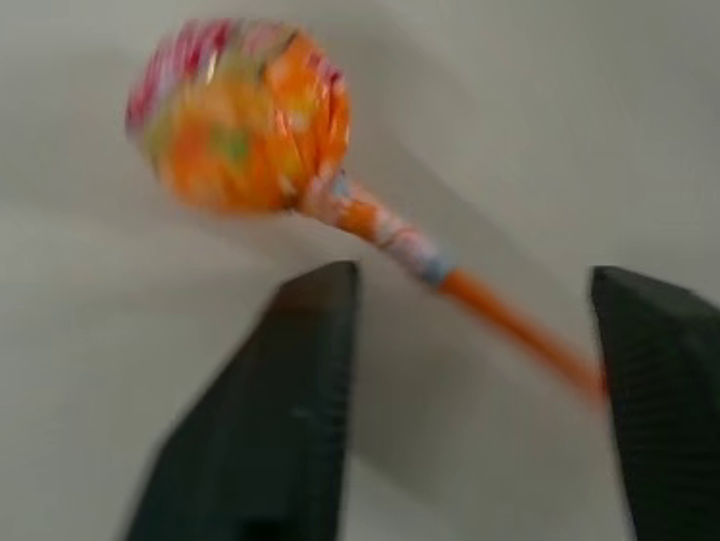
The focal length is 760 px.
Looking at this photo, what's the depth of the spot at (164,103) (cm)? 9.4
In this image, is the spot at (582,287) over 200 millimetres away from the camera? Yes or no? no
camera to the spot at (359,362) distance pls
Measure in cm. 10.3
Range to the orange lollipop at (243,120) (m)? 0.092
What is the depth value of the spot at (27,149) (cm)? 10.4
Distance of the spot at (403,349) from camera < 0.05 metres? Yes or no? no
